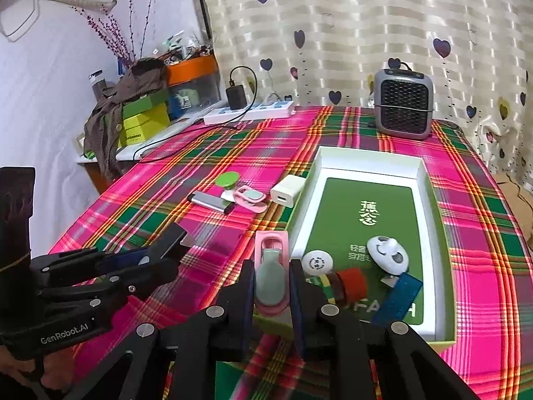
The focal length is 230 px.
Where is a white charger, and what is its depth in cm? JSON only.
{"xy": [285, 193], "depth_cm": 26.6}
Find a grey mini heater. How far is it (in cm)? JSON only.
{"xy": [403, 96], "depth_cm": 32.2}
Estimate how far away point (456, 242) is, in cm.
18.2
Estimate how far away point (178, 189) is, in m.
0.356
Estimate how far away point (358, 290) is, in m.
0.150
